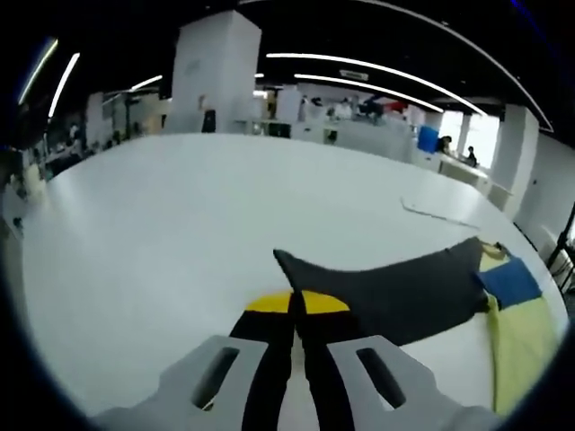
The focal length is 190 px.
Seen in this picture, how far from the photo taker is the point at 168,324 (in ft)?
0.431

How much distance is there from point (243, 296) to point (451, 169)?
370.2 cm

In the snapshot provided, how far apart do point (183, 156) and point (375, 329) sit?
738 mm

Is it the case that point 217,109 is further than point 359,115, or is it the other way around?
point 359,115

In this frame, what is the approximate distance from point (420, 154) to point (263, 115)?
2114 mm

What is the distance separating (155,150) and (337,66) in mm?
6293

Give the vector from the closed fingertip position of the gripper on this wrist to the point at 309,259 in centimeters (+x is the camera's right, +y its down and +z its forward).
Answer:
(2.0, 1.1, 11.4)

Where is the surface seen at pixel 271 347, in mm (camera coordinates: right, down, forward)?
(-9, 53, 60)

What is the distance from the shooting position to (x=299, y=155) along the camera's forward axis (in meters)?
0.695

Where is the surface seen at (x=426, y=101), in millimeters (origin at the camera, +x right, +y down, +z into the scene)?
(4471, -3794, 4569)

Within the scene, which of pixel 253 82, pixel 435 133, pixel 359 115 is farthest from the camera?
pixel 359 115

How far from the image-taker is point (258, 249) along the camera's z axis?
0.248 meters

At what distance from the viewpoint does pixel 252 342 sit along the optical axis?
2.36 inches

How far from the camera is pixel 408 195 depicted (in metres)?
0.484

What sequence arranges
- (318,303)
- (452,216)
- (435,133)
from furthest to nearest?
(435,133)
(452,216)
(318,303)

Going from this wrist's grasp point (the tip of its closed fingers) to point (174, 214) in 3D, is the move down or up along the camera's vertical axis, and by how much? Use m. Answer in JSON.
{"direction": "up", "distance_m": 0.046}

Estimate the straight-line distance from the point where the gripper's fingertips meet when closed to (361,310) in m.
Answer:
0.099

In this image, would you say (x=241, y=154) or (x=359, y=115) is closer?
(x=241, y=154)

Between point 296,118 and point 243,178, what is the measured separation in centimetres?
204.9

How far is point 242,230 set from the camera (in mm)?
277

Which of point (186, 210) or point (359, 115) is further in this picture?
point (359, 115)

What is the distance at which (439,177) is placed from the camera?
793 mm

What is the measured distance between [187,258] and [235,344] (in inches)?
7.63

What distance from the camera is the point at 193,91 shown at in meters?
2.036

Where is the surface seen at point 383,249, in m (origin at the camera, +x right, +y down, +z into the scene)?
(0.135, 0.057, 0.269)

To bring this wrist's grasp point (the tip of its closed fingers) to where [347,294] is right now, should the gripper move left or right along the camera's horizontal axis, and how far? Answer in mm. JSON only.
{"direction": "right", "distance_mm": 58}

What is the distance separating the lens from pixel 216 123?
88.60 inches
